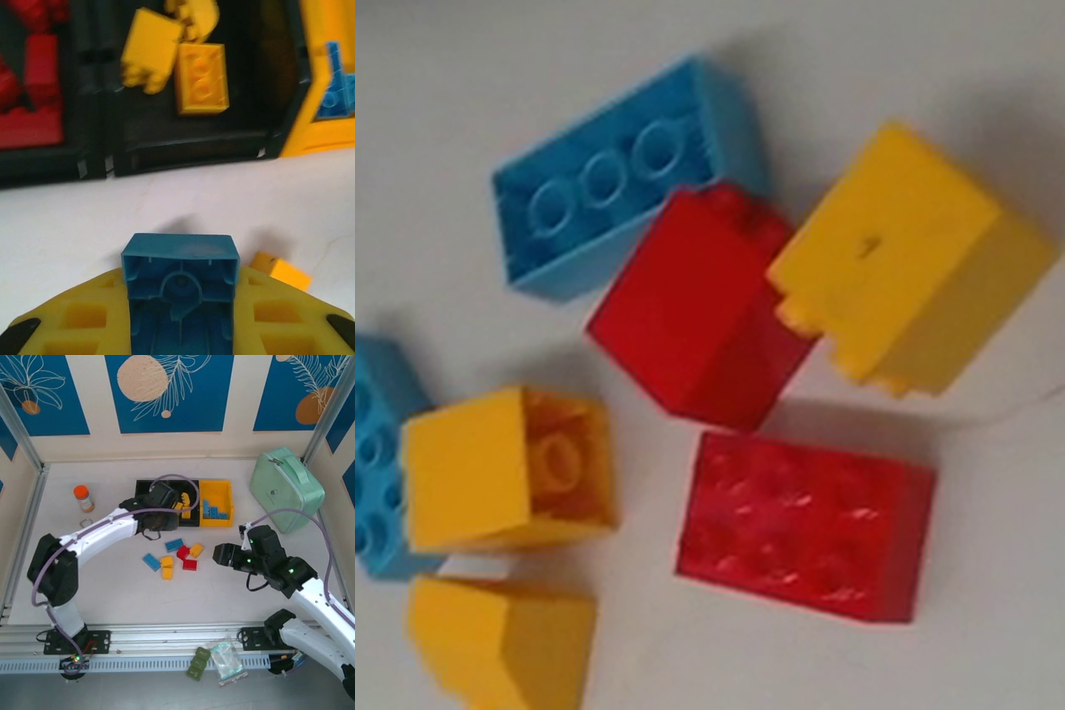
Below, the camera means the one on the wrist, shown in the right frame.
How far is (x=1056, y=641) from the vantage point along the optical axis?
245 mm

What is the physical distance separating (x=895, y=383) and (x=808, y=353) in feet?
0.106

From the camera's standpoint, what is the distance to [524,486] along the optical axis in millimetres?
288

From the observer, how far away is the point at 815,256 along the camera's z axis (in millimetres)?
255

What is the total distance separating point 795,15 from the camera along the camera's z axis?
30.9 cm

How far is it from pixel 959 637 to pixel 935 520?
2.4 cm

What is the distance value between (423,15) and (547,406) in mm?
145

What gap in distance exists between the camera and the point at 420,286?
36.7 centimetres

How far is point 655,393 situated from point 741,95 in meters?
0.077

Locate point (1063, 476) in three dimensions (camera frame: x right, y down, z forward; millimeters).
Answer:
(68, 24, 251)

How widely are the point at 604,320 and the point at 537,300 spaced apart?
42 mm

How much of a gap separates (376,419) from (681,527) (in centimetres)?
9.1

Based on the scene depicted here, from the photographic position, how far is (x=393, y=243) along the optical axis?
377 millimetres

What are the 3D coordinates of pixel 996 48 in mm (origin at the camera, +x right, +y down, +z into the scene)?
(59, -63, 277)

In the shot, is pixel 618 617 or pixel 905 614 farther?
pixel 618 617

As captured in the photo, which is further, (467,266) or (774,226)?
(467,266)

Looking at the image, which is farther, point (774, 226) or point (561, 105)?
point (561, 105)

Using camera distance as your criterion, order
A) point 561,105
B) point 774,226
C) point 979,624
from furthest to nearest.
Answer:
point 561,105, point 774,226, point 979,624

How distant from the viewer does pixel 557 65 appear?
1.152 feet

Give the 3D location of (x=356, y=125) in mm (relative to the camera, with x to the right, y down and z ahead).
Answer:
(-105, -68, 396)

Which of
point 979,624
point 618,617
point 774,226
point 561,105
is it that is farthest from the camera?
point 561,105

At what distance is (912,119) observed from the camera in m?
0.285

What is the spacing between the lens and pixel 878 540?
0.820 feet
